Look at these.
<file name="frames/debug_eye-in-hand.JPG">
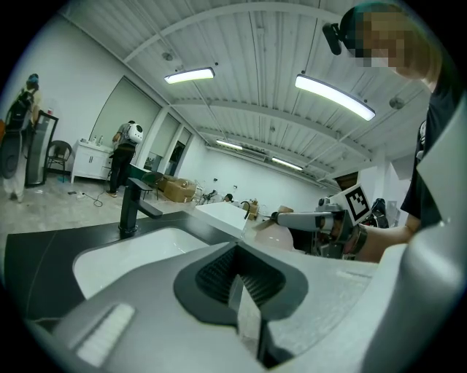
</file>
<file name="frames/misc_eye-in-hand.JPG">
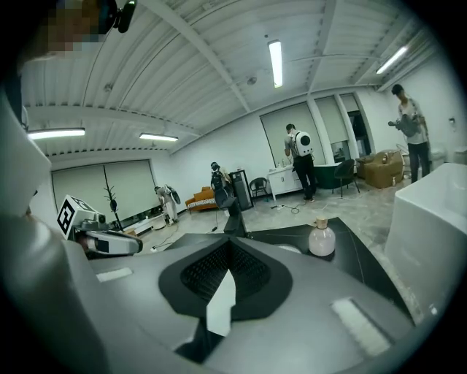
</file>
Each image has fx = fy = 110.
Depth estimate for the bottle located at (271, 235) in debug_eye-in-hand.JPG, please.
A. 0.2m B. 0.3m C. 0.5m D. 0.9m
A
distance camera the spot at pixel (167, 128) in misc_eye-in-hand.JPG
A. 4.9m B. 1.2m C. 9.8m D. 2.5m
D
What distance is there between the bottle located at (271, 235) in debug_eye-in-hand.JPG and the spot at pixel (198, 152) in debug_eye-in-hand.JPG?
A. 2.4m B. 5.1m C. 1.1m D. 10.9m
B
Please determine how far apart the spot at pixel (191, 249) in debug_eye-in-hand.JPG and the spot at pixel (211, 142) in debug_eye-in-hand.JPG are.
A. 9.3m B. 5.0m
B
